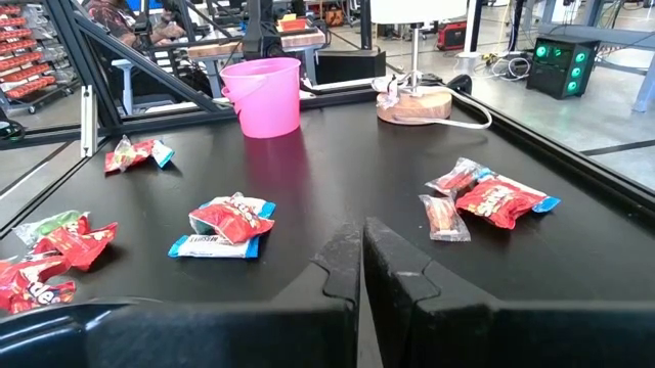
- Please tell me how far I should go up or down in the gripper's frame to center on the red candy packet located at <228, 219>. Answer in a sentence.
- You'd move 10.1 cm down.
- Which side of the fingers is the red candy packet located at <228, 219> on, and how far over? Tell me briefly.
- Roughly 11.1 cm left.
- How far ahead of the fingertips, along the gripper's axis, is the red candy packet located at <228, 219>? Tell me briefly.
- Estimated 21.1 cm.
